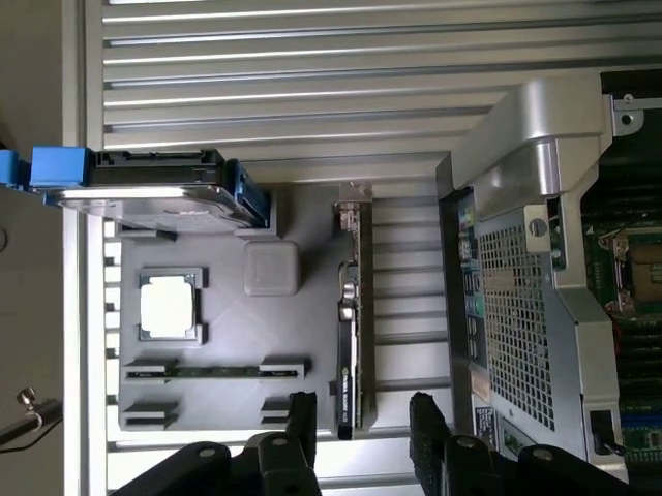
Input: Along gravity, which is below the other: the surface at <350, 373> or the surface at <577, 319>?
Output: The surface at <350, 373>
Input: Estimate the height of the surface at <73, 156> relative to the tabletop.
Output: Approx. 0.161 m
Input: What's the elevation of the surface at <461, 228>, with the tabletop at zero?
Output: Approx. 0.022 m
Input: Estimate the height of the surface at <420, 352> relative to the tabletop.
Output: Approx. 0.000 m
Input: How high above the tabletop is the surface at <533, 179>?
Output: Approx. 0.154 m
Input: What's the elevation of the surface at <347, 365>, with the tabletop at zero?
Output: Approx. 0.081 m
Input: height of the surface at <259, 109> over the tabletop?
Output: Approx. 0.000 m
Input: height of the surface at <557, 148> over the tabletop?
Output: Approx. 0.167 m
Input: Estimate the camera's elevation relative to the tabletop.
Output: Approx. 0.357 m
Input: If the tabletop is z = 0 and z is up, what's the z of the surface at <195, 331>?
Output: Approx. 0.022 m
